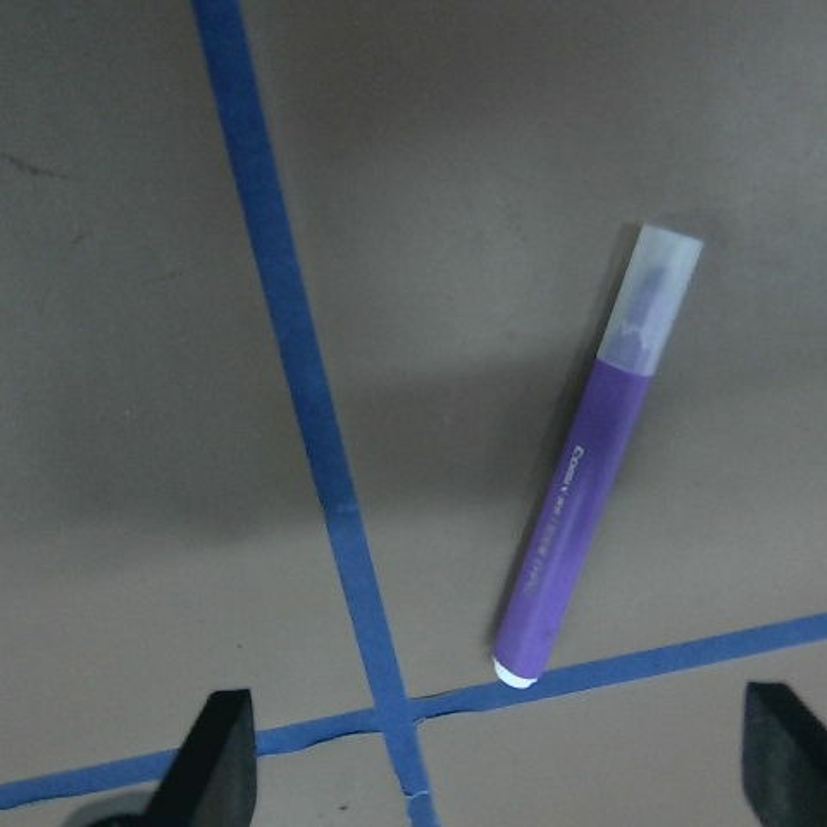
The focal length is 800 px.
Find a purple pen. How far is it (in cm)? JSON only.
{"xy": [662, 262], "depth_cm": 19.6}
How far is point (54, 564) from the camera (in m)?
0.21
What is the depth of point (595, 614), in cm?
23.0
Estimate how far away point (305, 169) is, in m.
0.18
